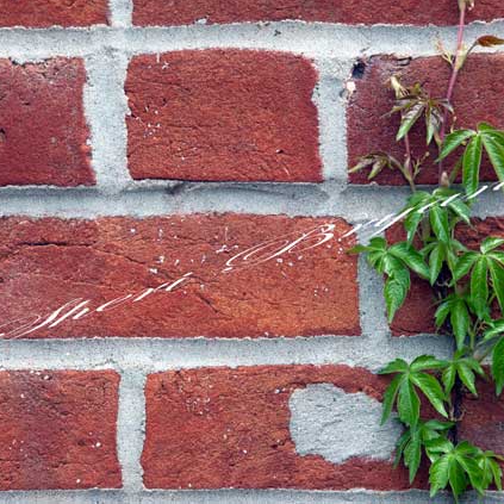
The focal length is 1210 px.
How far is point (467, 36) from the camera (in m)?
0.579
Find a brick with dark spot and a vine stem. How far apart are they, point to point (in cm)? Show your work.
Brick with dark spot: pixel (267, 455), depth ≈ 59.6 cm
Vine stem: pixel (453, 79), depth ≈ 57.7 cm
Gap in the image plane ≈ 20.3 cm
Depth gap = 59.6 - 57.7 = 1.9 cm
Total distance = √(gap in the image plane² + depth gap²) = √(20.3² + 1.9²) = 20.4 cm
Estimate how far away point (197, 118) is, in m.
0.583
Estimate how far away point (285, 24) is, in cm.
58.0
